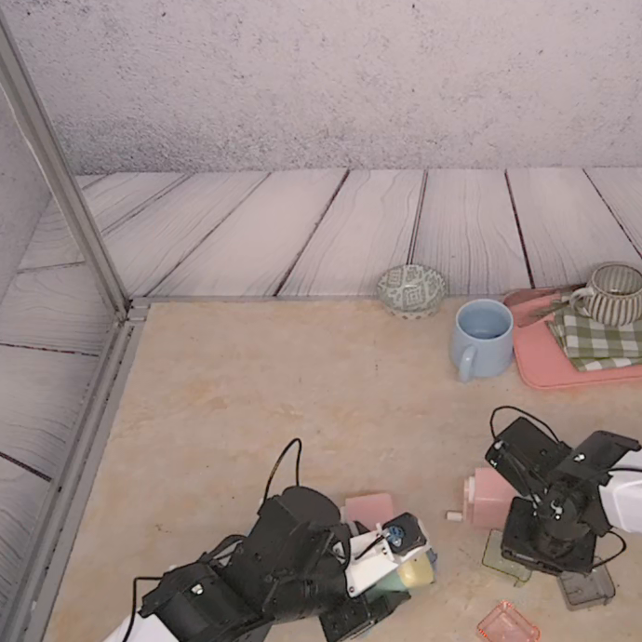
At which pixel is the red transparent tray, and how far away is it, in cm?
(503, 627), 87.0 cm
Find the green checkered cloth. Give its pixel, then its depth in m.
(588, 345), 1.147 m
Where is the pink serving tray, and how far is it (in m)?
(539, 362), 1.140 m
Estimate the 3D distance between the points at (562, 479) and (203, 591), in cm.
32.0
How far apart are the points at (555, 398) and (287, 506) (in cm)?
61.2
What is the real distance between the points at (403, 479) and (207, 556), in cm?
43.0
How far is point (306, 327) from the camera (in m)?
1.210
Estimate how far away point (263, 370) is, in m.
1.142
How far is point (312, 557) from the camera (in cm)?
60.8
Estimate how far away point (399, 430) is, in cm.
107.7
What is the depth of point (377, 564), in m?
0.662
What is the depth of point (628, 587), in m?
0.903
